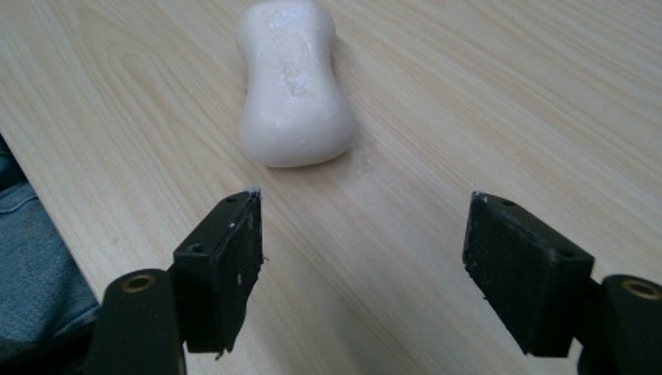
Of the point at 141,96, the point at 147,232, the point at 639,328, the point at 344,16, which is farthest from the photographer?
the point at 344,16

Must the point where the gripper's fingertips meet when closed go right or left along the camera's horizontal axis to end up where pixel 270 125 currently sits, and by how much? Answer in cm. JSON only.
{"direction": "left", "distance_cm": 3.3}

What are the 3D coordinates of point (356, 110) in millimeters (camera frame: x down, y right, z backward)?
(-40, 14, -172)

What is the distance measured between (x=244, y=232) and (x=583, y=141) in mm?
167

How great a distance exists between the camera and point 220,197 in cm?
15.5

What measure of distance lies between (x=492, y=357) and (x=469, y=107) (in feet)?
0.38

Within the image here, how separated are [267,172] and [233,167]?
0.02 m

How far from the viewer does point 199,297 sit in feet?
0.22

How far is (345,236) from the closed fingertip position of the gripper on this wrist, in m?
0.04

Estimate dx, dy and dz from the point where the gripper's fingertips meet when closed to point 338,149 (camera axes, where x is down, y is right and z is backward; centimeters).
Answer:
(-2.5, -0.5, -3.1)

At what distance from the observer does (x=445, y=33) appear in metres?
0.19

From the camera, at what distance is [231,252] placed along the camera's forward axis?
2.95 inches

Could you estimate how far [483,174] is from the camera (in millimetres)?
157

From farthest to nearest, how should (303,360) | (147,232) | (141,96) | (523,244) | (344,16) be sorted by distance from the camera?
(344,16) → (141,96) → (147,232) → (303,360) → (523,244)

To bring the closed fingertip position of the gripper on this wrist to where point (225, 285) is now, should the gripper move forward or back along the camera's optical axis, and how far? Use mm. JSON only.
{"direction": "back", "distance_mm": 41}

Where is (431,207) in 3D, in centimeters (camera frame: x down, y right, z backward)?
(0.8, 4.5, -15.1)

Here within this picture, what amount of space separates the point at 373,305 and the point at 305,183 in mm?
61

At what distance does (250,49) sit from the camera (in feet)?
0.51

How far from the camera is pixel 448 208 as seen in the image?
15.0 cm

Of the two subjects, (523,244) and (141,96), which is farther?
(141,96)

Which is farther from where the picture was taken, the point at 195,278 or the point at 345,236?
the point at 345,236

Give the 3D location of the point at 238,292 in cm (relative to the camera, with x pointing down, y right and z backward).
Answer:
(2.5, -2.2, -7.9)

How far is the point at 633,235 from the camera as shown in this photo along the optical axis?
0.14 metres

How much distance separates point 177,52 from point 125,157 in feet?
0.23

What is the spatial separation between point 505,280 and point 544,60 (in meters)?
0.16

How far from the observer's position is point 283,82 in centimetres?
14.3

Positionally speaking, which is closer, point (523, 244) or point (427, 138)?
point (523, 244)
